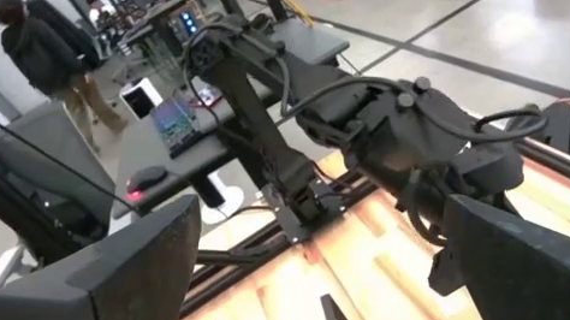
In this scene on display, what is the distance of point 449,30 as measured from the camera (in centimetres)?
296.8

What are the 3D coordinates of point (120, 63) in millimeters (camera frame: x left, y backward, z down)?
(1885, -4435, -1114)

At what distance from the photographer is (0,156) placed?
5.232 ft

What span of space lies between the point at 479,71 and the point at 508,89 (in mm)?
295

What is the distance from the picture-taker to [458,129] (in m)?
0.31

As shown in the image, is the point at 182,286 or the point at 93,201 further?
the point at 93,201

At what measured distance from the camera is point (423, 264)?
0.61 m

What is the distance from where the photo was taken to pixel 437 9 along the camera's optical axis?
3.37m

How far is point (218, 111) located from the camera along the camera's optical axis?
1100 millimetres

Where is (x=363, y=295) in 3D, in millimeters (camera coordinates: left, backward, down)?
(-125, -618, 213)

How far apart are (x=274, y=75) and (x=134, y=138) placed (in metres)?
1.11

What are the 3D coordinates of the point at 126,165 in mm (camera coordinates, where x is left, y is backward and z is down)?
(506, -1254, 17)

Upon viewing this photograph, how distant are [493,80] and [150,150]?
203.6cm

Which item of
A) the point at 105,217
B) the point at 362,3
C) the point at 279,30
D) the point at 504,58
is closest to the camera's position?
the point at 279,30

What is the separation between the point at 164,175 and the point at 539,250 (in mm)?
1085

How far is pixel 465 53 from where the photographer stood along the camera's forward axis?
2.62 metres

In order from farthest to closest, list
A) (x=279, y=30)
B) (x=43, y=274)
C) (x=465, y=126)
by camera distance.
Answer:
(x=279, y=30) > (x=465, y=126) > (x=43, y=274)

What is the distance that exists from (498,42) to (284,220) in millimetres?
2445

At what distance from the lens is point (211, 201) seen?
6.990 ft

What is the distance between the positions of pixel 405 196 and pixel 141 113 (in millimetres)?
1887

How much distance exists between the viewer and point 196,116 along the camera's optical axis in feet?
3.97

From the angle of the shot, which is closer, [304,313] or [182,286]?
[182,286]

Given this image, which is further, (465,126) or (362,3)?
(362,3)
